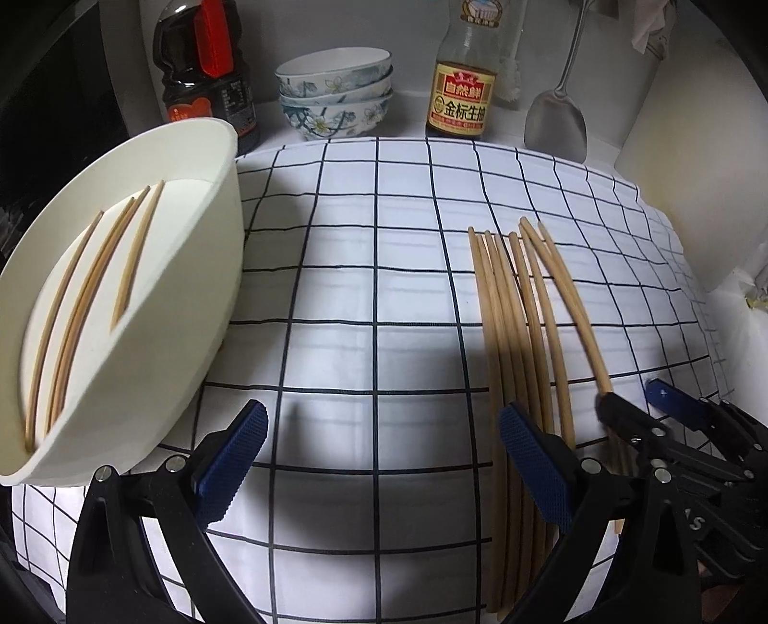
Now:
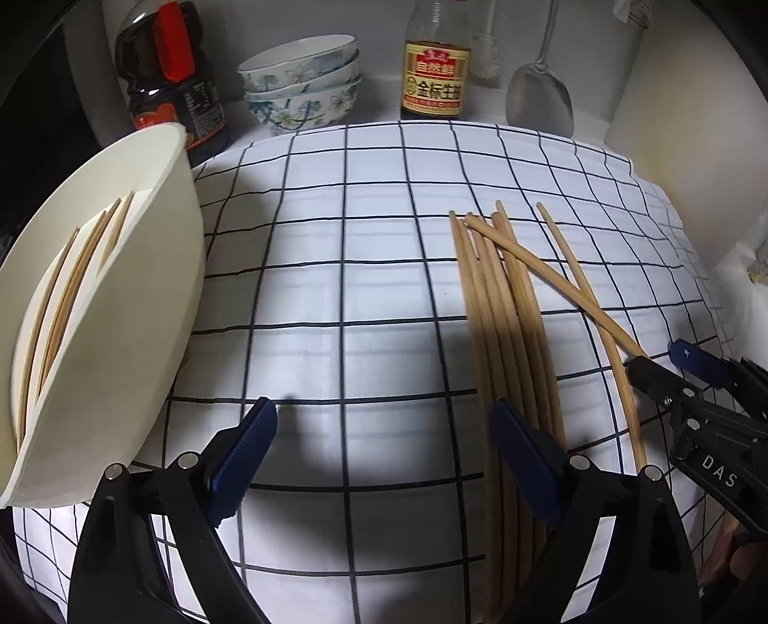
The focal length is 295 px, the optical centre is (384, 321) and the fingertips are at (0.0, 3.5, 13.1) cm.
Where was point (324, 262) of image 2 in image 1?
[359, 266]
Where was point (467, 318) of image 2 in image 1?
[483, 326]
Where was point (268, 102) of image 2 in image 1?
[305, 108]
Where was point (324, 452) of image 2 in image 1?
[355, 439]
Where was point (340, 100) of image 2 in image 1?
[372, 113]
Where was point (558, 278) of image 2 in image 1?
[566, 295]
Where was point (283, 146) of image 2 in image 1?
[316, 152]
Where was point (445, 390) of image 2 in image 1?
[466, 387]
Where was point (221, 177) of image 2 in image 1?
[255, 176]
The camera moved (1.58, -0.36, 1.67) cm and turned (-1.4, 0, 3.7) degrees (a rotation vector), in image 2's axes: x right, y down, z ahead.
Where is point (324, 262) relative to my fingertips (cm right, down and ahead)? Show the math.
In image 1: (359, 266)
Lens distortion: small
With the camera's turn undone = (359, 266) rotated by (1.4, 0, -3.7) degrees = (355, 260)
Shift in x = 355 - 324 = 31 px
Pixels from centre = 355 - 384 = -29 px
Depth = (focal length × move right - pixels from centre × move ahead) / shift = (295 × 1.58 - (-29) × 1.67) / 31 = (466.1 - (-48.43)) / 31 = 514.53 / 31 = 16.6 cm
Right of the camera = (x - centre x) × depth / focal length = (324 - 384) × 16.6 / 295 = -3.4 cm
Down from the camera = (y - centre y) × depth / focal length = (262 - 321) × 16.6 / 295 = -3.3 cm
Offset = (right, down, depth) - fingertips = (-3.4, -3.3, 16.6) - (0.0, 3.5, 13.1) = (-3.4, -6.8, 3.5) cm
Between the fingers? no
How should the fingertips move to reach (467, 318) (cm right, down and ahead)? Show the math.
In image 1: (483, 326)
Lens distortion: too large to triangulate
Depth ≈ 14.7 cm
Right of the camera ≈ 4.3 cm
Down from the camera ≈ -0.1 cm
Offset = (right, down, depth) - fingertips = (4.3, -0.1, 14.7) - (0.0, 3.5, 13.1) = (4.3, -3.6, 1.6) cm
Between the fingers? no
